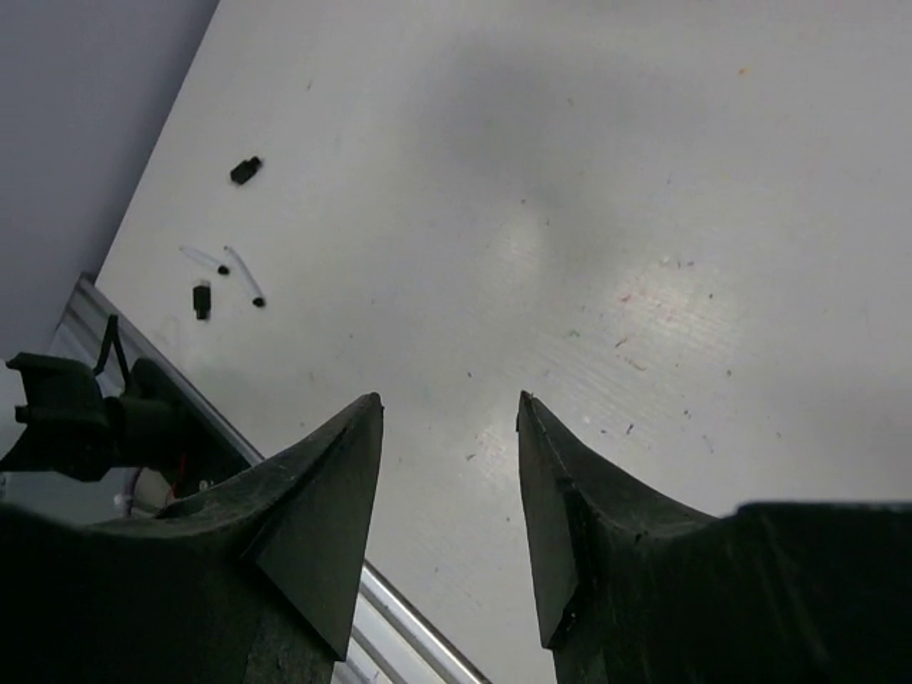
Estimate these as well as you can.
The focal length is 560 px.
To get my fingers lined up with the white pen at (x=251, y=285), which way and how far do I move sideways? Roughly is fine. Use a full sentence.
For the fingers to line up with the white pen at (x=251, y=285), the hand should shift 20 cm left.
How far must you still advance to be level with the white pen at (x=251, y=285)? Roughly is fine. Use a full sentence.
Only counting the approach direction, the white pen at (x=251, y=285) is forward of the fingertip plane by 29 cm.
